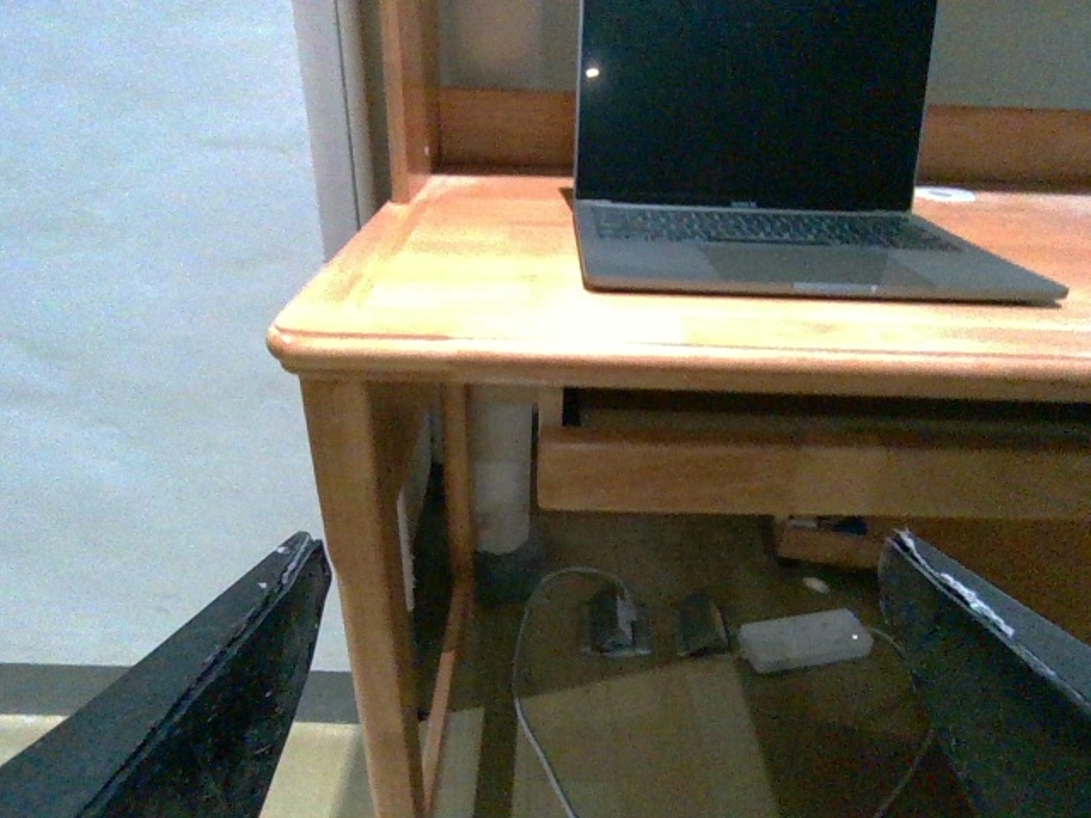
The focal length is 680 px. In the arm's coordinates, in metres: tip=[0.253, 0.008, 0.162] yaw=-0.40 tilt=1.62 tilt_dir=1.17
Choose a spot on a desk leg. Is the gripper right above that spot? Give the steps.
Desk leg: pixel (362, 425)
Where the gripper would land: below the image
Error right in the image ≈ -0.111 m
Error up in the image ≈ 0.269 m
Image right, in the arm's axes = (cos(yaw), sin(yaw)) = (cos(-0.40), sin(-0.40)) = (0.921, -0.389)
Image up, in the arm's axes = (-sin(yaw), cos(yaw)) = (0.389, 0.921)
Move = error right * image right + error up * image up = -0.111 * (0.921, -0.389) + 0.269 * (0.389, 0.921) = (0.002, 0.291) m
Goal = tip + move = (0.253, 0.008) + (0.002, 0.291) = (0.255, 0.299) m
Distance to move = sqrt(0.002^2 + 0.291^2) = 0.291 m
Lined up (within 0.02 m)? 0.291 >= 0.02, so no
